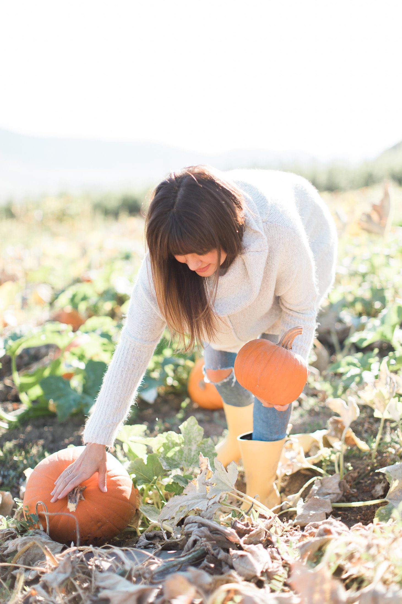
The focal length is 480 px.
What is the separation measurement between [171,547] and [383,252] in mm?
2846

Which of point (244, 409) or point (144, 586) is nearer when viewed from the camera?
point (144, 586)

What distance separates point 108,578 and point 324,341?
2.68 meters

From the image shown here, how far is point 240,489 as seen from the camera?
6.66 feet

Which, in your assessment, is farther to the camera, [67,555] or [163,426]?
[163,426]

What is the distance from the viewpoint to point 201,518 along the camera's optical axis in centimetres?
130

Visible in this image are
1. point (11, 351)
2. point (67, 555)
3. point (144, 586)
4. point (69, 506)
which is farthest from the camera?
point (11, 351)

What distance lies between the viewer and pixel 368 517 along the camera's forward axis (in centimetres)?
167

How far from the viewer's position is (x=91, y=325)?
3.29 m

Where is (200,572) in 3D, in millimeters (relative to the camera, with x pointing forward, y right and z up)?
(1025, 0, -579)

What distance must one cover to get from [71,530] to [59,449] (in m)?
1.02

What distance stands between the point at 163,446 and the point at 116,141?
221 ft

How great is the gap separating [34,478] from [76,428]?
1139 mm

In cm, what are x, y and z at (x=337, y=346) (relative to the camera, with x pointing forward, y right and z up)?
(310, 89, -29)

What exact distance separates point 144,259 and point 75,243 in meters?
5.87

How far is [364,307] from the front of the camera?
3.36m

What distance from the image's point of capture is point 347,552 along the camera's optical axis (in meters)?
1.06

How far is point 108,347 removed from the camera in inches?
113

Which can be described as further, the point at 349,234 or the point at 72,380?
the point at 349,234

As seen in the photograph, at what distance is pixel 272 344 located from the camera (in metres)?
1.60

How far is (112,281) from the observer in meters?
4.35

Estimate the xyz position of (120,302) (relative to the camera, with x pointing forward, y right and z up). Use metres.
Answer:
(4.17, -0.70, 0.00)

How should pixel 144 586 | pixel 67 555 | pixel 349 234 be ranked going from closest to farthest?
1. pixel 144 586
2. pixel 67 555
3. pixel 349 234
